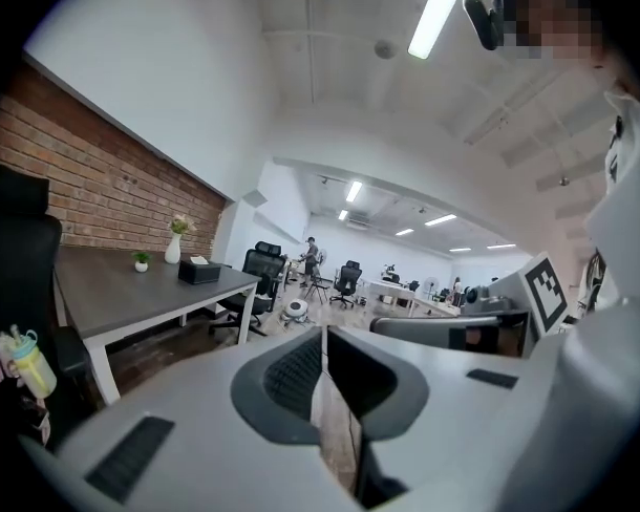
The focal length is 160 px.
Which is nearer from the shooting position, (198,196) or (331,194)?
(198,196)

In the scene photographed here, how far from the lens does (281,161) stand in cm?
186.3

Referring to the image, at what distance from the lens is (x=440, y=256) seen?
492.7 cm

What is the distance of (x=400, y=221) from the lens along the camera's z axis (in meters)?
4.728

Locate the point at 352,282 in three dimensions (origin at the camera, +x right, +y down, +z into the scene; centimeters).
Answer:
(77.3, 65.3, 377.8)

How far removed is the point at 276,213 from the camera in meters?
3.077

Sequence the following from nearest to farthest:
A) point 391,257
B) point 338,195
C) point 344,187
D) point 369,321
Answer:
point 369,321 → point 344,187 → point 338,195 → point 391,257

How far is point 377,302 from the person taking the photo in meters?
4.991

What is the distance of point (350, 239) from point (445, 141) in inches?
146.40

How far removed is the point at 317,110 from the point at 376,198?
276.3 centimetres

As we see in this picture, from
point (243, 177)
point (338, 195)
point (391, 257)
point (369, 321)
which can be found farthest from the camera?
point (391, 257)

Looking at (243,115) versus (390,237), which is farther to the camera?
(390,237)

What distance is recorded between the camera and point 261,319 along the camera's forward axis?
6.707 ft

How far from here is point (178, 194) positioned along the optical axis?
1015mm

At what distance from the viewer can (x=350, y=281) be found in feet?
12.397

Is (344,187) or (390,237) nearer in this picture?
(344,187)

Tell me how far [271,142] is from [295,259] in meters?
3.617

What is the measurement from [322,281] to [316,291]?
0.625 metres

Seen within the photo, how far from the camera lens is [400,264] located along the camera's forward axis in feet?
16.278

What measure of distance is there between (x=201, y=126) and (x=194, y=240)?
1.041 metres

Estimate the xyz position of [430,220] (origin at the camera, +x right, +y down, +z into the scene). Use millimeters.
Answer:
(3183, -998, 3951)

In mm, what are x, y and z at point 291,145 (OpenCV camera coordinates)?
(-374, -1410, 1758)

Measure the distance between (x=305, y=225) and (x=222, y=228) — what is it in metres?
3.655
